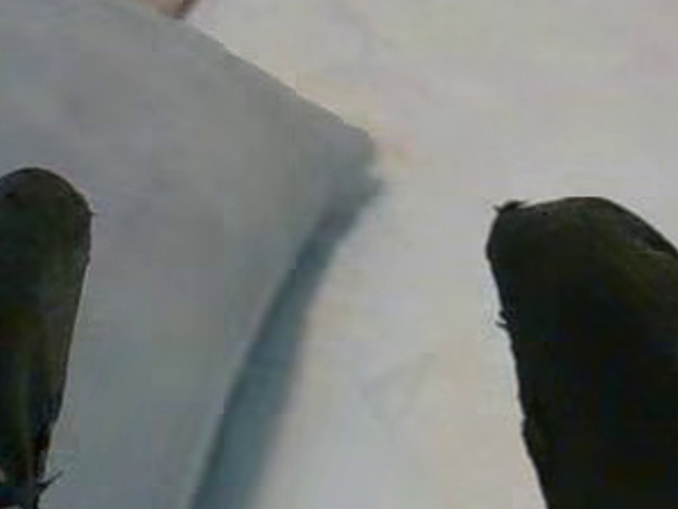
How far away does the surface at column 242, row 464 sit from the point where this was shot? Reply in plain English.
Seen from the camera, the surface at column 242, row 464 lies at a depth of 28.9 centimetres.
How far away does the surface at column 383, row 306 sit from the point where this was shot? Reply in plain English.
Seen from the camera, the surface at column 383, row 306 lies at a depth of 33.7 centimetres.
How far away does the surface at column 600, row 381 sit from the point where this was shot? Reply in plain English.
Seen from the camera, the surface at column 600, row 381 lies at a depth of 8.4 centimetres.
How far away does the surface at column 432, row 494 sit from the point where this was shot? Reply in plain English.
Seen from the camera, the surface at column 432, row 494 lies at a depth of 26.9 centimetres.
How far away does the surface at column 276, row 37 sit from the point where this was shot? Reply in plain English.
Seen from the camera, the surface at column 276, row 37 lies at a depth of 54.9 centimetres.
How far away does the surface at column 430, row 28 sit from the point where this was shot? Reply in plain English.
Seen from the camera, the surface at column 430, row 28 lies at a depth of 51.5 centimetres.
